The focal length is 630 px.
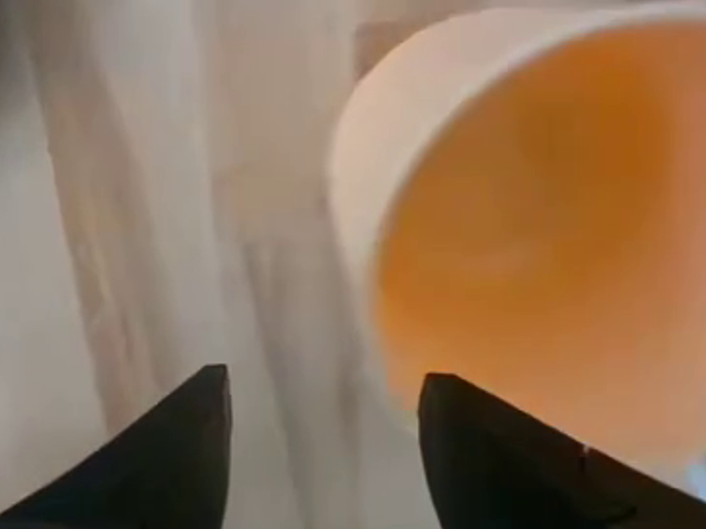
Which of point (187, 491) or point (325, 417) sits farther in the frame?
point (325, 417)

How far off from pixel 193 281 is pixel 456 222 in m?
0.09

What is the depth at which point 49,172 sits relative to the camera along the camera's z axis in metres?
0.19

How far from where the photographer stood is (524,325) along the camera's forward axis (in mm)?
212

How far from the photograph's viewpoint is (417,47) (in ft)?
0.62

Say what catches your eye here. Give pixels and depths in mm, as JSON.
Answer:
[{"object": "cream paper cup", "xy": [613, 220], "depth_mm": 211}]

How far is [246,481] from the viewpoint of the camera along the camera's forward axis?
24.1 centimetres

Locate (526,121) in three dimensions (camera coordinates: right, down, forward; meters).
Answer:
(0.054, -0.045, 0.210)

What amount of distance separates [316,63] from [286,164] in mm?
32

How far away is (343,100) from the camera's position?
20.1 centimetres

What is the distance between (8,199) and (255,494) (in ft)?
0.47

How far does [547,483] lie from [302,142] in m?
0.15

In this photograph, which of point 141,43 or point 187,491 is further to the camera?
point 141,43

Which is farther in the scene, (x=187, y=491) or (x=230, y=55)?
(x=230, y=55)

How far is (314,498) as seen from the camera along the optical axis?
250 mm

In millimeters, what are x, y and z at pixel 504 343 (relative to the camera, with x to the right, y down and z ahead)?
(47, 25, 208)

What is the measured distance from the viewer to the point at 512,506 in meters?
0.08

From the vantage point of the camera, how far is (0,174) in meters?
0.18
